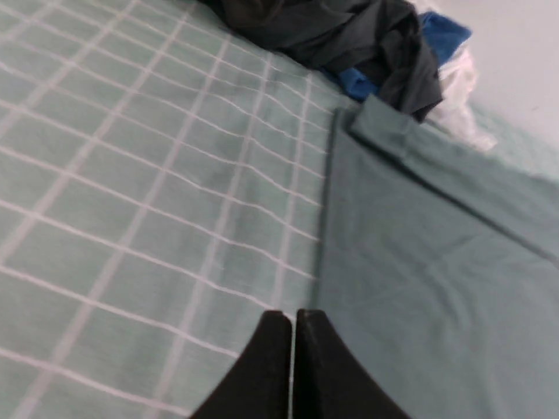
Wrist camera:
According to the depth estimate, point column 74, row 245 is 274 mm from the camera.
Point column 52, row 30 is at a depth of 418 mm.
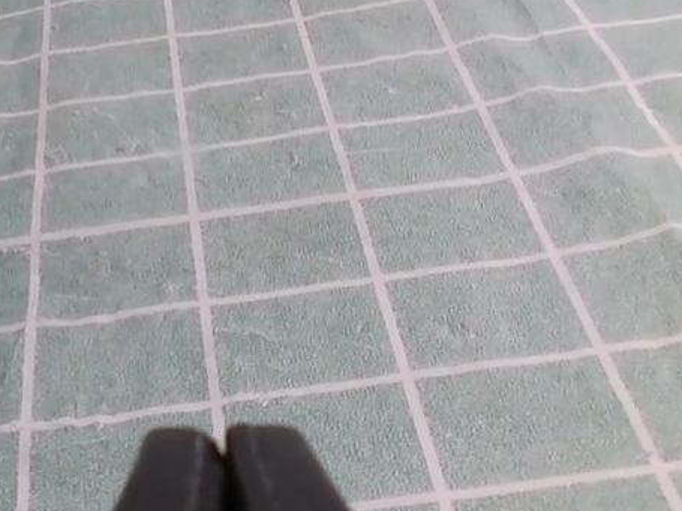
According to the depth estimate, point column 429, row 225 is 399 mm from the camera.
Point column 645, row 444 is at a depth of 327 mm.
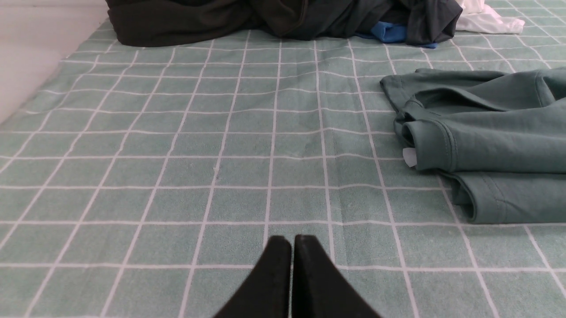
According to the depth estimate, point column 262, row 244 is 286 mm from the camera.
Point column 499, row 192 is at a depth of 287 mm.
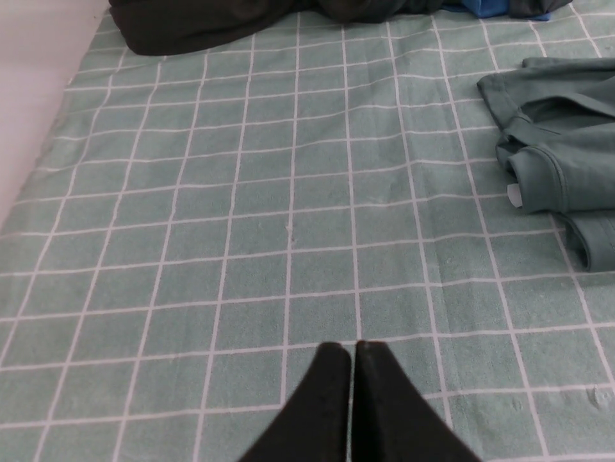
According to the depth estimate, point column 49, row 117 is 616 mm from the camera.
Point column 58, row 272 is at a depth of 441 mm.
